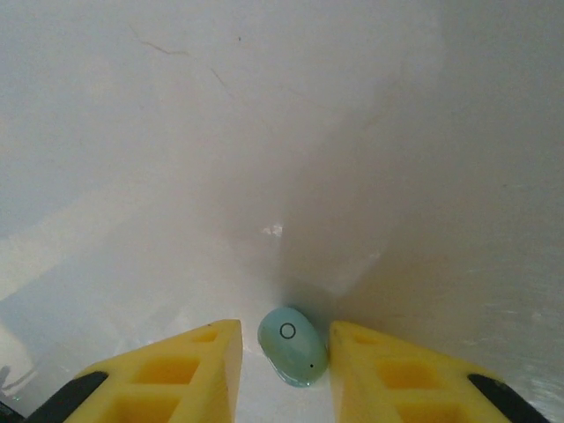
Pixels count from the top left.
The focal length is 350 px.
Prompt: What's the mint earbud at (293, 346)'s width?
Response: 15 millimetres

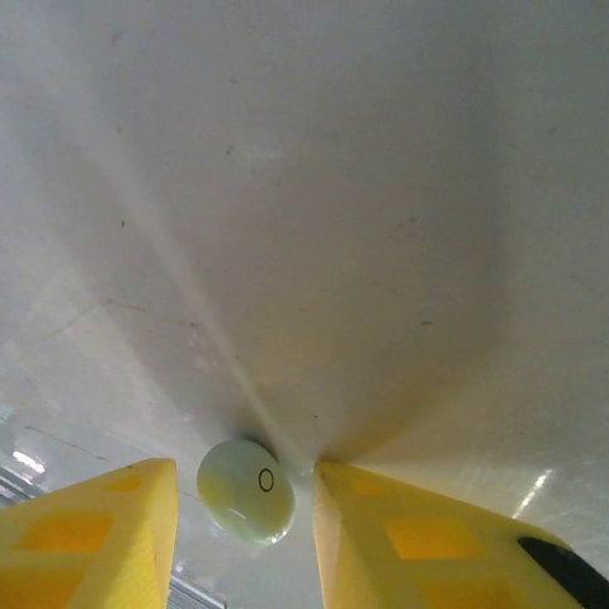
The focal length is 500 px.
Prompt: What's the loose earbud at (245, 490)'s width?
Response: 19 millimetres

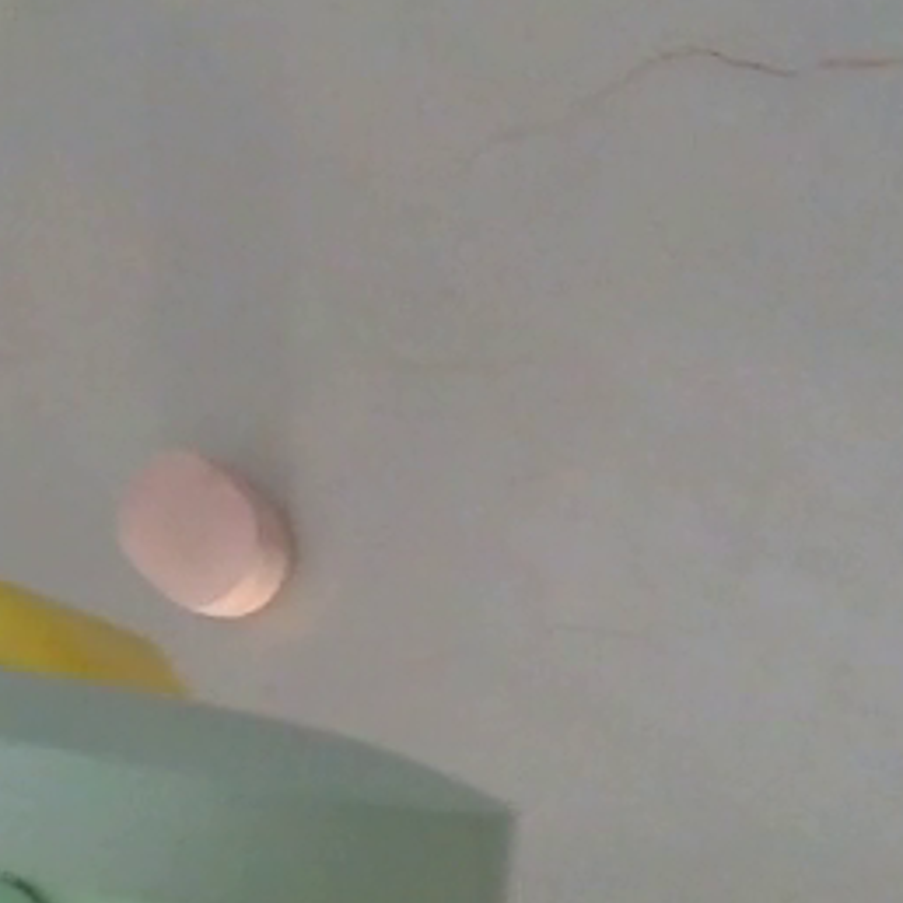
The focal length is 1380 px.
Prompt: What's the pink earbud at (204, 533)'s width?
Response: 58 millimetres

